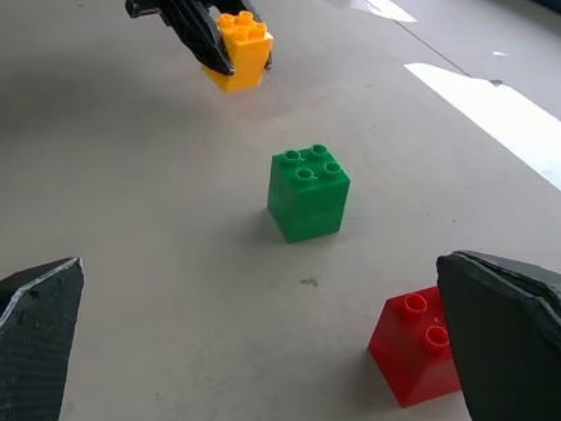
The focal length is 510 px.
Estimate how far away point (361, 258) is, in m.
0.26
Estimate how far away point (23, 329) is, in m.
0.07
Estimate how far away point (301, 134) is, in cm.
32.9
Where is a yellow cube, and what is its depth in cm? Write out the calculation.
Location: (241, 47)
Edges: (230, 91), (250, 12)
Size in pixels = √((250 - 230)² + (91 - 12)²) = 81 px
Real size ≈ 5.2 cm
Depth = focal length × real size / size in pixels = 510 × 5.2 / 81 = 32.7 cm
